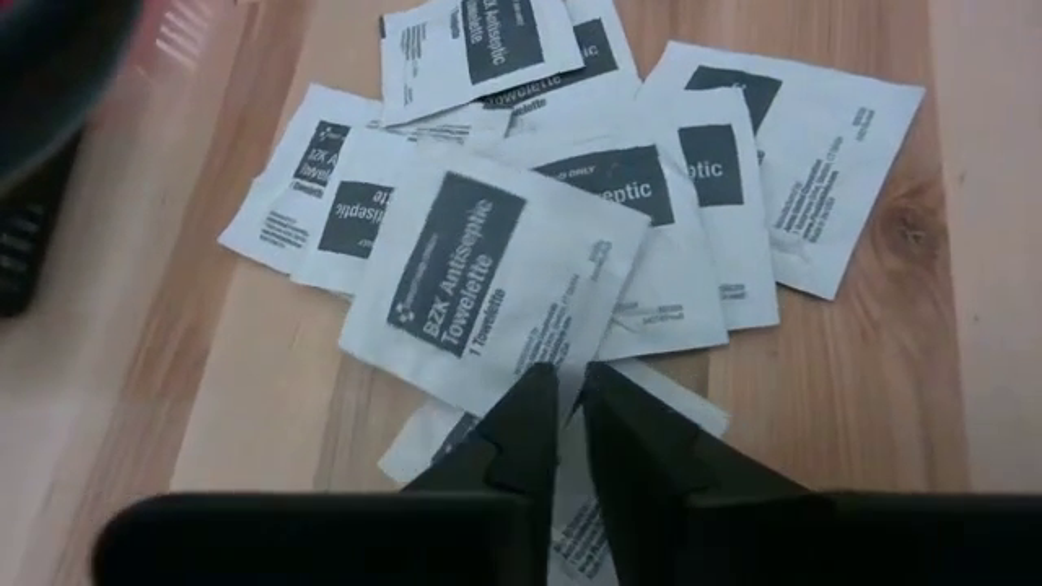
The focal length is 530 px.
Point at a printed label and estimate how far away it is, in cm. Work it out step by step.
Pixel: (476, 210)
Edges: (423, 338), (485, 184)
Size in pixels = sqrt((485 - 423)^2 + (338 - 184)^2) = 166 px
True size ≈ 4.0 cm
Distance = focal length * true size / size in pixels = 530 * 4.0 / 166 = 12.8 cm
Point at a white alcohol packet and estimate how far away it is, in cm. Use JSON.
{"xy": [831, 114], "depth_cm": 11.5}
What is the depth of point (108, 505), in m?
0.141
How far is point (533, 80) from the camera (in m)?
0.139
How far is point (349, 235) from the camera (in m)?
0.143
